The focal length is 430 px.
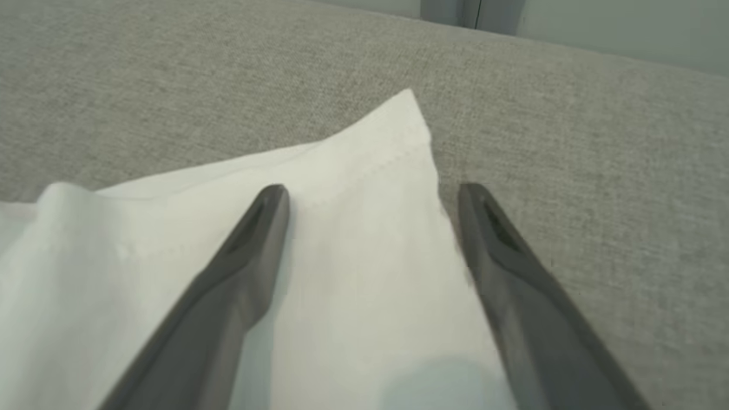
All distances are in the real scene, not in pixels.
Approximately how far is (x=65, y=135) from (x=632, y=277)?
156 millimetres

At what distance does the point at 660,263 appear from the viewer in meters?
0.102

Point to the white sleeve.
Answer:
[19, 284]

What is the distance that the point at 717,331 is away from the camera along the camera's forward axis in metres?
0.095

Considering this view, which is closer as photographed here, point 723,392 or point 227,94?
point 723,392

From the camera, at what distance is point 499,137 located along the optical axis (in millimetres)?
119

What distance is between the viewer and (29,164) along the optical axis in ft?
0.384

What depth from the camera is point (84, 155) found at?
0.387ft

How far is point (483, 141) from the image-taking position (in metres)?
0.118

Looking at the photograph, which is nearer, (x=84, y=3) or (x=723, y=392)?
(x=723, y=392)

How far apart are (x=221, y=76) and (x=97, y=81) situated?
41mm

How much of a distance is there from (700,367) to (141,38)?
182 millimetres

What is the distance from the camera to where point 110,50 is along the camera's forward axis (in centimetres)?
14.0

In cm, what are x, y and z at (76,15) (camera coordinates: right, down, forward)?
(-10.9, -7.2, 15.1)

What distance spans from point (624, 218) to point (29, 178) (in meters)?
0.158

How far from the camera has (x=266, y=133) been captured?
0.120 meters

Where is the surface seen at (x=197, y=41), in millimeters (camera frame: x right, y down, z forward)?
(-58, -57, 142)

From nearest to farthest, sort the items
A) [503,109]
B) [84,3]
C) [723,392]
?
1. [723,392]
2. [503,109]
3. [84,3]
